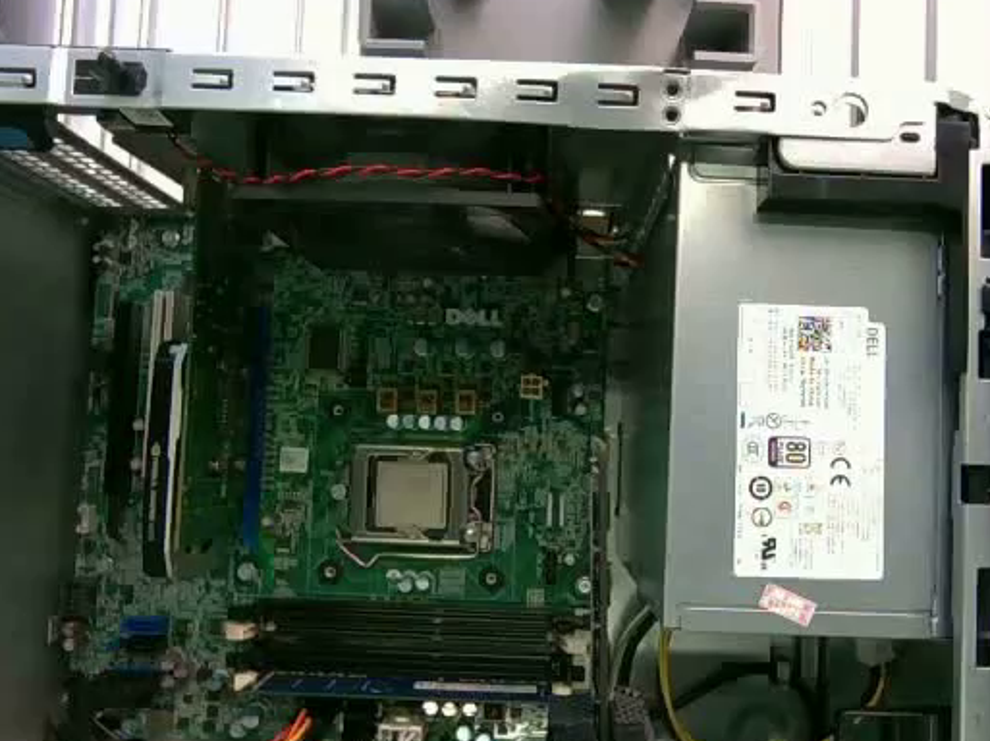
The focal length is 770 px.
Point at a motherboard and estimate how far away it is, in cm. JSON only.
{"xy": [344, 496], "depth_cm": 35.2}
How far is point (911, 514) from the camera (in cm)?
21.6
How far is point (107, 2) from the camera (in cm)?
38.1
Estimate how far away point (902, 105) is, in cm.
20.9
